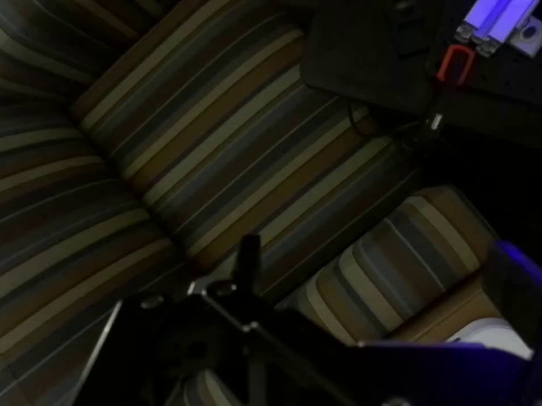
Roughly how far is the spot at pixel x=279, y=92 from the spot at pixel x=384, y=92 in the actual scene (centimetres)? approximately 36.3 centimetres
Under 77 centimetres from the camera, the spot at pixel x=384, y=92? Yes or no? yes
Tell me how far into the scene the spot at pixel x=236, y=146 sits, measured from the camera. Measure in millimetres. approximately 820 millimetres
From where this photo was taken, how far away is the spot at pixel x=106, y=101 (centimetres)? approximately 88.2 centimetres
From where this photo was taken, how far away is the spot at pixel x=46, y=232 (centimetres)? approximately 67.6 centimetres
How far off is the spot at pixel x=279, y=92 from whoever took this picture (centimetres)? approximately 80.5 centimetres
